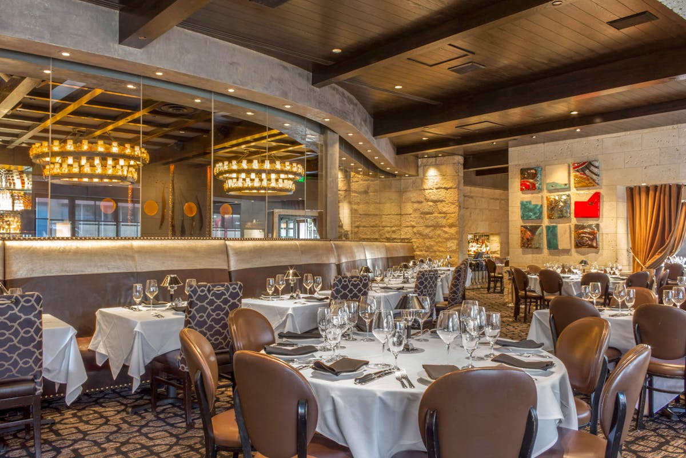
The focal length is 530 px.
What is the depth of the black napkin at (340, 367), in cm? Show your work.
Edge pixels: (313, 369), (368, 361)
Actual span: about 23.8 cm
Span in pixels = sqrt((368 - 313)^2 + (369 - 361)^2) = 56 px
Depth = focal length * actual span / span in pixels = 530 * 23.8 / 56 = 225.2 cm
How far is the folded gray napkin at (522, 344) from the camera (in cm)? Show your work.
Edge pixels: (495, 342), (543, 345)
Actual span: about 25.3 cm
Span in pixels = sqrt((543 - 495)^2 + (345 - 342)^2) = 48 px
Depth = focal length * actual span / span in pixels = 530 * 25.3 / 48 = 279.4 cm
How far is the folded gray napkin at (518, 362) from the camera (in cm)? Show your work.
Edge pixels: (492, 357), (552, 366)
Actual span: about 27.0 cm
Span in pixels = sqrt((552 - 492)^2 + (366 - 357)^2) = 61 px
Depth = focal length * actual span / span in pixels = 530 * 27.0 / 61 = 234.6 cm
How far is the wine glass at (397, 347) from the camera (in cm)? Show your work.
Edge pixels: (406, 323), (393, 364)
Actual span: about 18.7 cm
Span in pixels = sqrt((406 - 393)^2 + (364 - 323)^2) = 43 px
Depth = focal length * actual span / span in pixels = 530 * 18.7 / 43 = 230.5 cm
